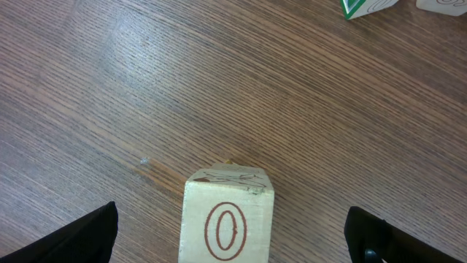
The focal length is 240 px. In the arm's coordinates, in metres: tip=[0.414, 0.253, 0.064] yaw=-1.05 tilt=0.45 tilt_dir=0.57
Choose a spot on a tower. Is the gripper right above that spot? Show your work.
Tower: pixel (228, 222)
Spot straight below the gripper: (230, 217)
Error right in the image ≈ 0.000 m
Error up in the image ≈ 0.004 m
Image right, in the arm's axes = (cos(yaw), sin(yaw)) = (cos(-1.05), sin(-1.05)) = (0.498, -0.867)
Image up, in the arm's axes = (-sin(yaw), cos(yaw)) = (0.867, 0.498)
Move = error right × image right + error up × image up = 0.000 × (0.498, -0.867) + 0.004 × (0.867, 0.498) = (0.003, 0.002) m
Target = tip + move = (0.414, 0.253) + (0.003, 0.002) = (0.417, 0.255) m
Distance to move = √(0.003² + 0.002²) = 0.004 m
Lined up (within 0.02 m)? 0.004 < 0.02, so yes
